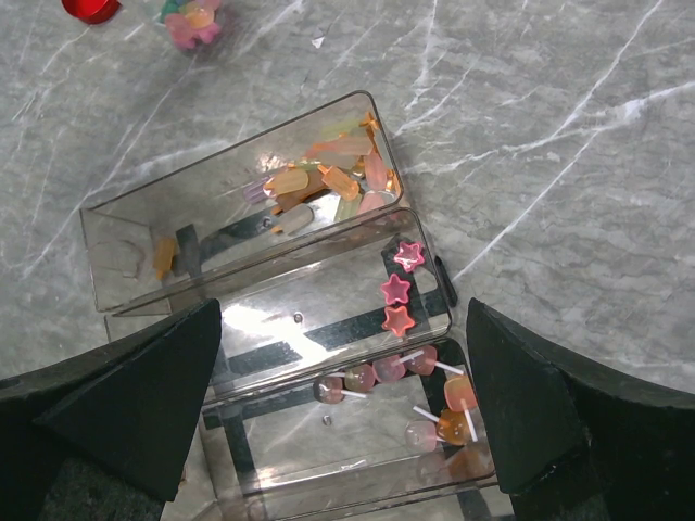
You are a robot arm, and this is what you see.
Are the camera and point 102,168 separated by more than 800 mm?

No

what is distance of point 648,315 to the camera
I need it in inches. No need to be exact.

Around 10 in

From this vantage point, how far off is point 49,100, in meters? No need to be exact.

Around 0.42 m

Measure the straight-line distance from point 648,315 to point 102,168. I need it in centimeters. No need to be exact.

Around 45 cm

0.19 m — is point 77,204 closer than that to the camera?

No

